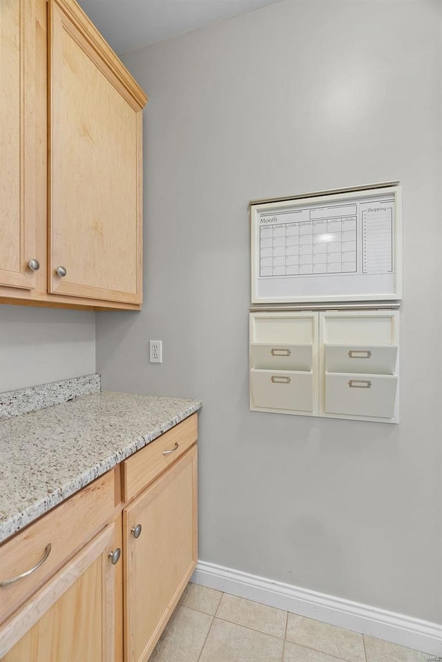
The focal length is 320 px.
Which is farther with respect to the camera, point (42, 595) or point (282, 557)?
point (282, 557)

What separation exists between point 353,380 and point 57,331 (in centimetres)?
130

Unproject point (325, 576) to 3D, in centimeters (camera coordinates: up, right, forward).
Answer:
(-103, 44, 135)

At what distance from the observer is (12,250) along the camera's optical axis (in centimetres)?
93

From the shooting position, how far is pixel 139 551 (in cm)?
105

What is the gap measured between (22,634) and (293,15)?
217 cm

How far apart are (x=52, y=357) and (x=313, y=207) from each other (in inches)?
51.4

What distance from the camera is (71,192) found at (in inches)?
44.4

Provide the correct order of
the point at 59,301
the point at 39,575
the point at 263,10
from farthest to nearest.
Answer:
the point at 263,10
the point at 59,301
the point at 39,575

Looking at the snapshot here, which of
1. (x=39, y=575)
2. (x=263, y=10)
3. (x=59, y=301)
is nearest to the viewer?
(x=39, y=575)

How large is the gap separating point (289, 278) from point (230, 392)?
57cm

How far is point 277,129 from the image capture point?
139 centimetres

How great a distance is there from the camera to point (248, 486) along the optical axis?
1462mm

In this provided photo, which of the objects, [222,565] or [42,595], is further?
[222,565]

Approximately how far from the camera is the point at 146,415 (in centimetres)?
126

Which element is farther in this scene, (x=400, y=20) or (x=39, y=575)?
(x=400, y=20)

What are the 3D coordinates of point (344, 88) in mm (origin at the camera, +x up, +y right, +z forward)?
(975, 495, 1298)

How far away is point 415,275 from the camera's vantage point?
4.00 feet

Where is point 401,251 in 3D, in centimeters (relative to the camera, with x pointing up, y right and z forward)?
(30, 68, 122)

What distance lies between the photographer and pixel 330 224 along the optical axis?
4.29 feet

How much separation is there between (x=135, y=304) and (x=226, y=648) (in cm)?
144

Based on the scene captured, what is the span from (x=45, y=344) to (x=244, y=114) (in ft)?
4.40

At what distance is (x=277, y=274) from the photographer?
4.53ft
